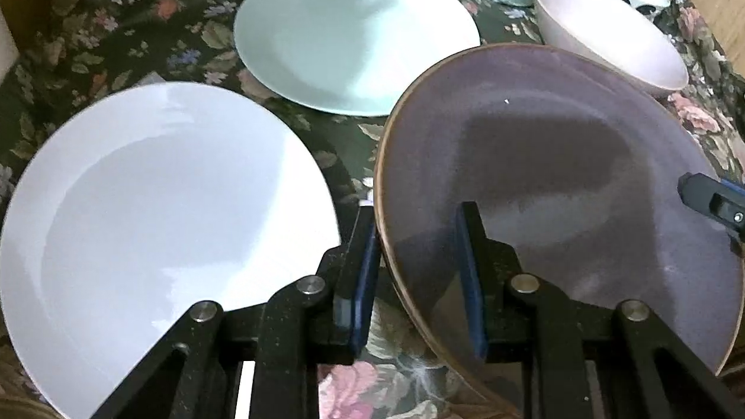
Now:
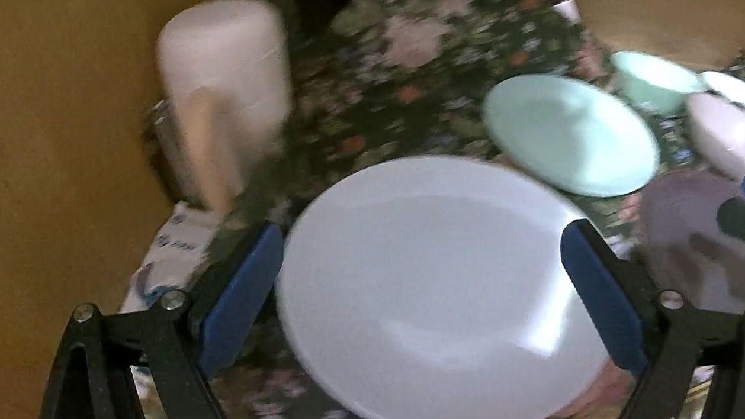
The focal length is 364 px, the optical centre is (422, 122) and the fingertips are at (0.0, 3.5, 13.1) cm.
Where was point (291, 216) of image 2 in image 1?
[12, 185]
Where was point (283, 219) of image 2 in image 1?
[6, 189]
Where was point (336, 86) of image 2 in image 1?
[92, 16]
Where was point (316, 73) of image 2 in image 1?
[74, 6]
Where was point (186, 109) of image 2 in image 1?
out of view
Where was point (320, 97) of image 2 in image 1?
[75, 33]
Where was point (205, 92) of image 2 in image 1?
out of view
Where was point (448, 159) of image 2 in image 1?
[165, 87]
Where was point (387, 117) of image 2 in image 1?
[135, 41]
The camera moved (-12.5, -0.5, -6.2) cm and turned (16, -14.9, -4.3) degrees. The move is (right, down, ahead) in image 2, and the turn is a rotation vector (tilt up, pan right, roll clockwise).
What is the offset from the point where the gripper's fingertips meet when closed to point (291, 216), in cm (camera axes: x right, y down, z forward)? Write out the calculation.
Same point in image 1: (12, 185)
Lens distortion: too large to triangulate
Depth by eye ≈ 21.4 cm
Right of the camera ≈ -8.3 cm
Down from the camera ≈ 6.0 cm
From the fingertips = (right, down, depth) - fingertips = (-8.3, 6.0, 21.4) - (0.0, 3.5, 13.1) = (-8.3, 2.5, 8.3) cm
Between the fingers? no
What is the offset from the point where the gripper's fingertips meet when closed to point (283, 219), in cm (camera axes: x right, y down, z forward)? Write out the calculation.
Same point in image 1: (6, 189)
Lens distortion: too large to triangulate
Depth by eye ≈ 20.4 cm
Right of the camera ≈ -8.4 cm
Down from the camera ≈ 5.9 cm
From the fingertips = (right, down, depth) - fingertips = (-8.4, 5.9, 20.4) - (0.0, 3.5, 13.1) = (-8.4, 2.4, 7.3) cm
Between the fingers? no
